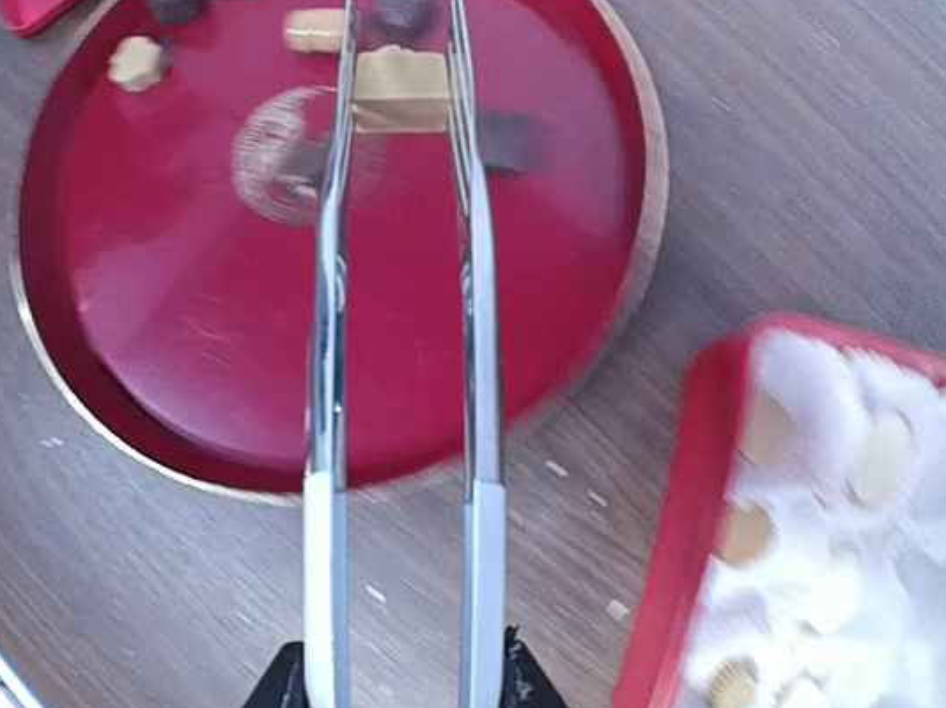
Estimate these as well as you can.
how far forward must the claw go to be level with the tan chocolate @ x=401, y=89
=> About 86 mm.
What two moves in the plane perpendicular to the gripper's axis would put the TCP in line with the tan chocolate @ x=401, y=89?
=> Left: 1 mm; up: 89 mm.
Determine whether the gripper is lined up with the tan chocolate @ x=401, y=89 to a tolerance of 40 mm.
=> No.
